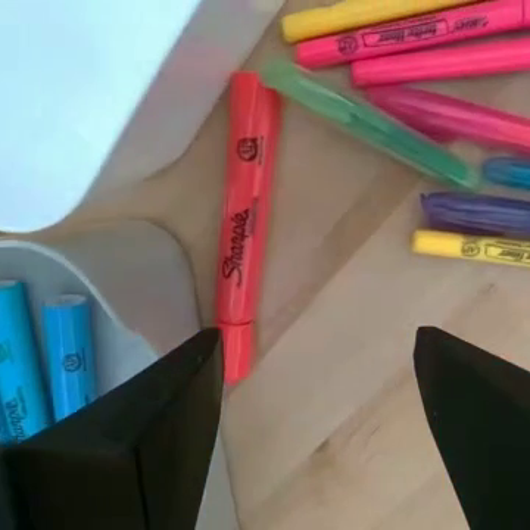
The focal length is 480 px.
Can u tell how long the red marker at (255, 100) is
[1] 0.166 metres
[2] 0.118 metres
2
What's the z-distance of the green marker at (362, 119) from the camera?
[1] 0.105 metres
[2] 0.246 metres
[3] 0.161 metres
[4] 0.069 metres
3
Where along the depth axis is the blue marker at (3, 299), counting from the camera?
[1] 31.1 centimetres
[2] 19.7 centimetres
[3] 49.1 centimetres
2
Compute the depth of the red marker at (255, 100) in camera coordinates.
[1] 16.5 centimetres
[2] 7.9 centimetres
1
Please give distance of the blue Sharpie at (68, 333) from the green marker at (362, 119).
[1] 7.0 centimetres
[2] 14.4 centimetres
2
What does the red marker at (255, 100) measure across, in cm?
1.6 centimetres
